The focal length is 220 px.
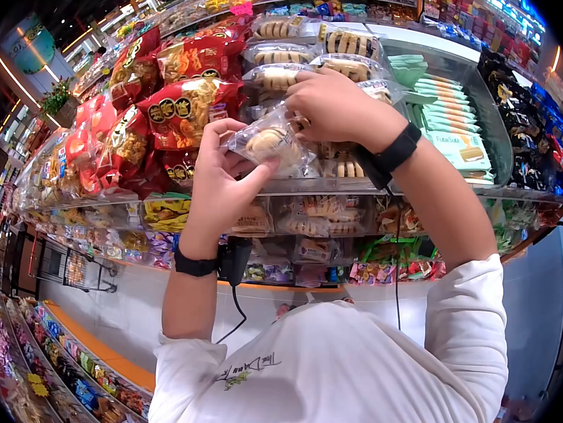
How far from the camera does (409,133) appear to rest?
7.56 inches

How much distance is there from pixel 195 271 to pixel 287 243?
0.646m

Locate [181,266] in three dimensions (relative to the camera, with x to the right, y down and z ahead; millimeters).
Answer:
(-125, 69, 246)

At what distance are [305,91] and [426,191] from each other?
18.5cm

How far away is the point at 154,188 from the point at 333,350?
39.4 cm

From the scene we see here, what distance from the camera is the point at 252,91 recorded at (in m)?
0.360

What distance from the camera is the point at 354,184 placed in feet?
1.092

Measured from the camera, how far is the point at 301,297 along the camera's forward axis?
1.438 m

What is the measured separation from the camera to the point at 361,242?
73.6 centimetres

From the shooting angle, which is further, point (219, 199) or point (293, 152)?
point (293, 152)

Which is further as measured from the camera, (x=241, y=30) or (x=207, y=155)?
(x=241, y=30)

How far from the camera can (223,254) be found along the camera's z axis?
11.27 inches

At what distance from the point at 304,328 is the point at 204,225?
251 millimetres

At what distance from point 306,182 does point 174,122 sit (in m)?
0.242

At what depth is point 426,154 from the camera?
0.627 feet

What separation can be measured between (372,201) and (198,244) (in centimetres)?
42.4

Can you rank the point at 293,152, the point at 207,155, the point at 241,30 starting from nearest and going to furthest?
the point at 207,155
the point at 293,152
the point at 241,30

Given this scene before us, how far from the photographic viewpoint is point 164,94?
22.7 centimetres

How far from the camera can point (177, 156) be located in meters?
0.298

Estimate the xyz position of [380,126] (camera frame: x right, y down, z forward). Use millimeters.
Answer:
(107, -91, 204)

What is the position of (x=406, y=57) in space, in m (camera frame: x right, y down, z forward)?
(0.232, -0.281, 0.273)

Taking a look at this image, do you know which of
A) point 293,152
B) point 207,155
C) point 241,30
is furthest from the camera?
point 241,30
